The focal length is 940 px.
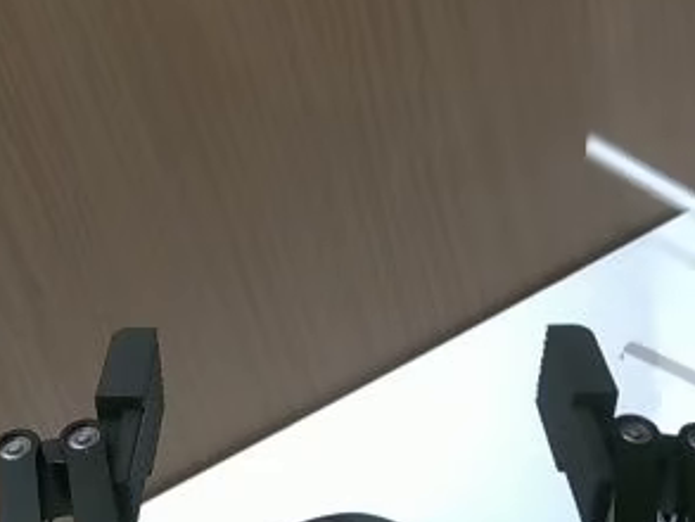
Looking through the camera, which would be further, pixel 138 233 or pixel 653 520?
pixel 138 233

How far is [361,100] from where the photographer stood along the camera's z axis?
43.6cm

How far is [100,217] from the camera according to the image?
0.400m

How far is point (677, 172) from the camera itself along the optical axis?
0.553m

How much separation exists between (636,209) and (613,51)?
10.2cm

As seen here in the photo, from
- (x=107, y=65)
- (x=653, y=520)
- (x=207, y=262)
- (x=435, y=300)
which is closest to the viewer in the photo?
(x=653, y=520)

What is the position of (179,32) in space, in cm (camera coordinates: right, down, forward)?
(-7.1, -9.6, 38.3)

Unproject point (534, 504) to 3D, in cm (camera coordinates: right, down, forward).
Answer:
(7.8, 10.1, 40.7)

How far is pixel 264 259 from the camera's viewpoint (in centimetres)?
44.6

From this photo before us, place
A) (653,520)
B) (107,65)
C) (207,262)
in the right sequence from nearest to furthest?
(653,520)
(107,65)
(207,262)

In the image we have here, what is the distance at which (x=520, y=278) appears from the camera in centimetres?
52.6

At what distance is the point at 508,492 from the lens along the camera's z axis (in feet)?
1.362

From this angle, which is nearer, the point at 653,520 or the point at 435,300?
the point at 653,520

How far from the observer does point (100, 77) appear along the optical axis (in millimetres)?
375

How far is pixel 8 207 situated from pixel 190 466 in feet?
0.544

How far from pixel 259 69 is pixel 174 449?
191 millimetres

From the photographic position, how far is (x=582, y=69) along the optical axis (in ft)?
1.606

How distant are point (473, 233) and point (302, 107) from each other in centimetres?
12.8

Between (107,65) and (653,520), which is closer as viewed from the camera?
(653,520)

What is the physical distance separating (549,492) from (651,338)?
10.9cm

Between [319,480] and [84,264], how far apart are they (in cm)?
14.9

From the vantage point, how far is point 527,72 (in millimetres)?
474

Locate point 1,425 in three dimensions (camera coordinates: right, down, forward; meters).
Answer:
(-0.154, 0.073, 0.419)
